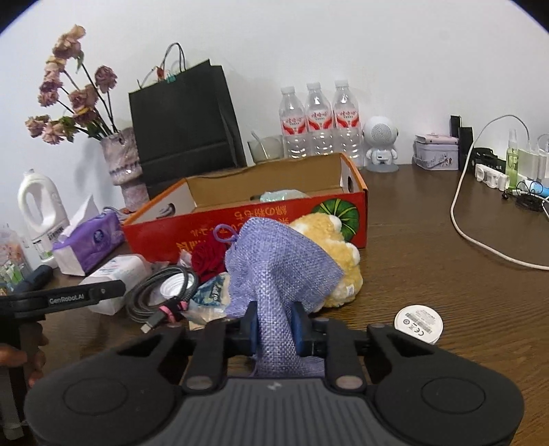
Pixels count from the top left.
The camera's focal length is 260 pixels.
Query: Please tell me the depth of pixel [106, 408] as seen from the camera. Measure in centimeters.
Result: Close to 3.8cm.
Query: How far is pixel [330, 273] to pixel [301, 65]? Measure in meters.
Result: It's about 0.576m.
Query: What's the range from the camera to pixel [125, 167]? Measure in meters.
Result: It's 0.584m away.
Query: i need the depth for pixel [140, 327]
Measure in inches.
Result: Approximately 9.3in.
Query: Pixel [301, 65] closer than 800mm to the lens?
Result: yep
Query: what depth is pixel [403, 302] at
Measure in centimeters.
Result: Somewhere near 20.4cm.
